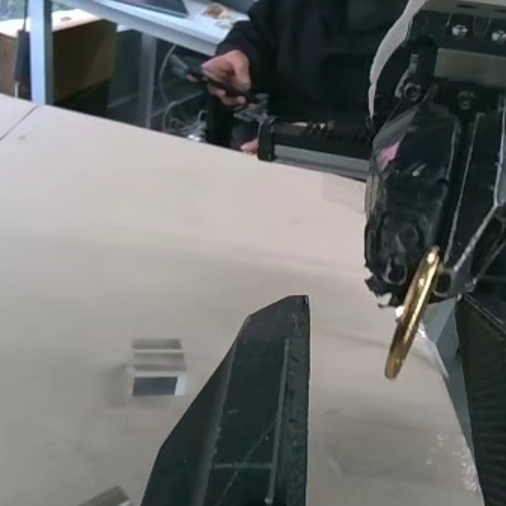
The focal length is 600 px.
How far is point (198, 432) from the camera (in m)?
0.065
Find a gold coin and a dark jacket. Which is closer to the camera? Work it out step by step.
Gold coin: pixel (423, 282), depth ≈ 9.4 cm
Dark jacket: pixel (309, 59), depth ≈ 100.4 cm
Comparison: 9.4 < 100.4
Closer: gold coin
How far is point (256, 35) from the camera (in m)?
1.042
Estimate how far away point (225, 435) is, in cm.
6.3
